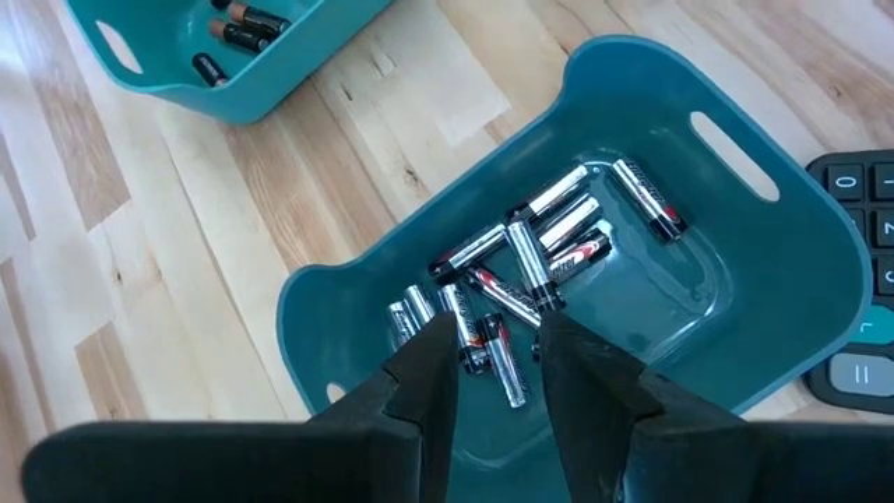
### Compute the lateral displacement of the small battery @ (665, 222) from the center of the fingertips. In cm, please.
right by 9.4 centimetres

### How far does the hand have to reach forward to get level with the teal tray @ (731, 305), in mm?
102 millimetres

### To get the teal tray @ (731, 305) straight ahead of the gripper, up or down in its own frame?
down

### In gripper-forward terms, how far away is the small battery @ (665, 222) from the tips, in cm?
12.3 centimetres

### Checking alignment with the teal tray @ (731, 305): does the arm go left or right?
right

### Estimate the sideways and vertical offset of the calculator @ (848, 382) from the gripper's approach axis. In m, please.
right by 0.160 metres, down by 0.063 metres

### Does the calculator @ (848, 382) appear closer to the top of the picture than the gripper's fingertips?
no

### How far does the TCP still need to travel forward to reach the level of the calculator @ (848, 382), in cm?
6.9 centimetres

